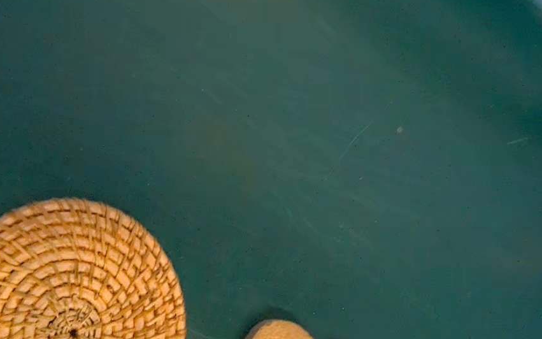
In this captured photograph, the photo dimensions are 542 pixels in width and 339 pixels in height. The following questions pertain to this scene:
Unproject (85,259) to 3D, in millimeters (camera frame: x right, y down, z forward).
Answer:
(-81, 37, 170)

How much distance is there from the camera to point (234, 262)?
0.705 feet

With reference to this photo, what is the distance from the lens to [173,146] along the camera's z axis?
208mm

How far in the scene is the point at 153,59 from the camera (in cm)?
21.1

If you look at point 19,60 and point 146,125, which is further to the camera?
point 146,125

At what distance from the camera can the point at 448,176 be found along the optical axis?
320 mm

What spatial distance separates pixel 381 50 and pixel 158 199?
0.185 metres

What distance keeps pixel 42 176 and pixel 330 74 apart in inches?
7.06

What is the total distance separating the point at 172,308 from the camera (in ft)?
0.619

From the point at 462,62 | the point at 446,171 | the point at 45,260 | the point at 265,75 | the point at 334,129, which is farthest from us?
the point at 462,62

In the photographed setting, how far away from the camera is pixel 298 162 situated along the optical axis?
0.250 meters

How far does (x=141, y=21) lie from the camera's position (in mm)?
211

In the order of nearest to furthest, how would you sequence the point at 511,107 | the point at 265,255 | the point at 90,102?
the point at 90,102 < the point at 265,255 < the point at 511,107

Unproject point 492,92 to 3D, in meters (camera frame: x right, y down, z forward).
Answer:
(0.156, -0.051, 0.366)

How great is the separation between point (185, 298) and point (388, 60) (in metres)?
0.201

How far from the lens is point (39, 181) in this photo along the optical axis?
16.8cm

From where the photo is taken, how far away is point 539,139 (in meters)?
0.388

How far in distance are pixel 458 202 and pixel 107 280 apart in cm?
24.2

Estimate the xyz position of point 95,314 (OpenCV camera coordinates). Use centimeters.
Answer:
(-7.5, 5.8, 16.8)

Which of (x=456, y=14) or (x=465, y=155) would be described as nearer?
(x=465, y=155)

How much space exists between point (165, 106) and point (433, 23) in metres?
0.219

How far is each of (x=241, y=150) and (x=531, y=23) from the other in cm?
30.4

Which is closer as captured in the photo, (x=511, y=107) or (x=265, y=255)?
(x=265, y=255)
